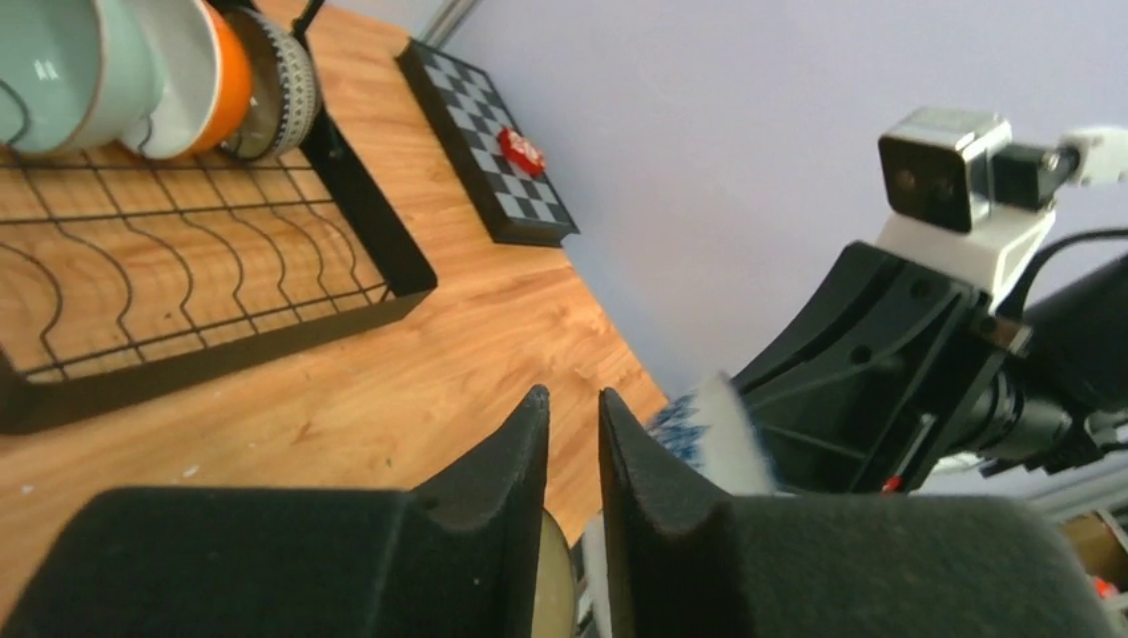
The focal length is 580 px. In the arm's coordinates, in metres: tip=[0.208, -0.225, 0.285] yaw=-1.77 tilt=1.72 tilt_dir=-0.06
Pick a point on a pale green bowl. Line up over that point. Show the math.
Pale green bowl: at (80, 72)
Where the gripper would land: below the picture
Error right in the picture ≈ -0.218 m
Error up in the picture ≈ 0.223 m
Picture right, in the arm's axes = (cos(yaw), sin(yaw)) = (cos(-1.77), sin(-1.77)) = (-0.198, -0.980)
Picture up, in the arm's axes = (-sin(yaw), cos(yaw)) = (0.980, -0.198)
Move = error right · picture right + error up · picture up = -0.218 · (-0.198, -0.980) + 0.223 · (0.980, -0.198) = (0.262, 0.169) m
Goal = tip + move = (0.208, -0.225) + (0.262, 0.169) = (0.470, -0.056) m
Distance to move = √(0.262² + 0.169²) = 0.312 m
Lined up already (within 0.02 m)? 0.312 ≥ 0.02, so no
